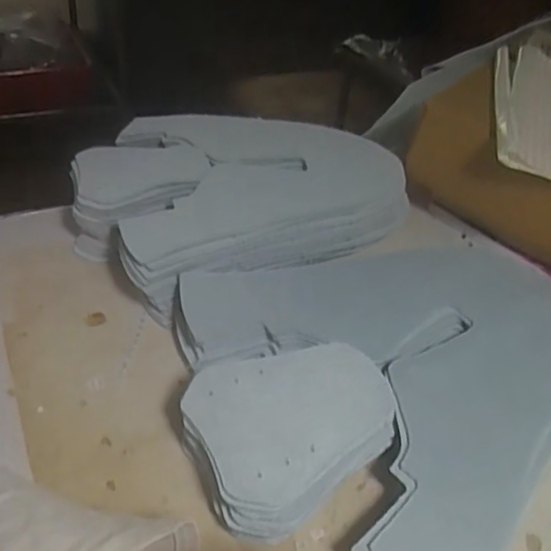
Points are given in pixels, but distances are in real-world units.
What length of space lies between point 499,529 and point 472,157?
0.970 feet

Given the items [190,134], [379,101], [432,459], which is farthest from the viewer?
[379,101]

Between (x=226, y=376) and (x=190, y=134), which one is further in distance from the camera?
(x=190, y=134)

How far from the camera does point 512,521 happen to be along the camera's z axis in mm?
303

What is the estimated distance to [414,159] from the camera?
508 millimetres

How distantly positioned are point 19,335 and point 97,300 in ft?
0.20

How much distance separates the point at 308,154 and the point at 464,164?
0.445ft

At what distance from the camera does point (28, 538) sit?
0.22 m

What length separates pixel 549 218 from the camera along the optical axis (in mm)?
467

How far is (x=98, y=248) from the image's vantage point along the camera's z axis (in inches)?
17.52

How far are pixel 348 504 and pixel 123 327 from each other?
19.6cm

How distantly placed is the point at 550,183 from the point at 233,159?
255mm

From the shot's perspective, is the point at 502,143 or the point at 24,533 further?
the point at 502,143

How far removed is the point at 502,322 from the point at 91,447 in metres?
0.29

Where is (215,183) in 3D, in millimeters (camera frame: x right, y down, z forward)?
(-49, -75, 458)

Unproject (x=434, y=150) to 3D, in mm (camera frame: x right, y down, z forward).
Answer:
(140, -110, 497)

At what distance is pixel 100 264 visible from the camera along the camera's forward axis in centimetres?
44.8

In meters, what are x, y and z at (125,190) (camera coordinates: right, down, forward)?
(-0.118, -0.067, 0.441)

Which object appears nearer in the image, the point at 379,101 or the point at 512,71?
the point at 512,71

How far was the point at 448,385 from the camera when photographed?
0.36 metres

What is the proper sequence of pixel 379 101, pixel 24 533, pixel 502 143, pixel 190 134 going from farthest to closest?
pixel 379 101, pixel 190 134, pixel 502 143, pixel 24 533

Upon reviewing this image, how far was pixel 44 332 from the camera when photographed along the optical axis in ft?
1.27

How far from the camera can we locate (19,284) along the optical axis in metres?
0.42
